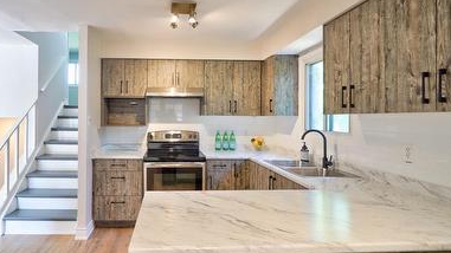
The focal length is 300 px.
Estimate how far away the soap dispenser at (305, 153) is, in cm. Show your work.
Endpoints: (305, 141), (304, 162)
Physical span ~ 23.0 cm
Span in pixels = sqrt((305 - 304)**2 + (162 - 141)**2) = 21 px
Distance = focal length * physical span / span in pixels = 300 * 23.0 / 21 = 328.6 cm
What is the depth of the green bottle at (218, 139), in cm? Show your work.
Endpoints: (218, 130), (218, 150)
Physical span ~ 29.6 cm
Span in pixels = 150 - 130 = 20 px
Distance = focal length * physical span / span in pixels = 300 * 29.6 / 20 = 444.0 cm
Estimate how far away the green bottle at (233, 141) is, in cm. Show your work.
Endpoints: (232, 130), (232, 150)
Physical span ~ 29.2 cm
Span in pixels = 150 - 130 = 20 px
Distance = focal length * physical span / span in pixels = 300 * 29.2 / 20 = 438.0 cm
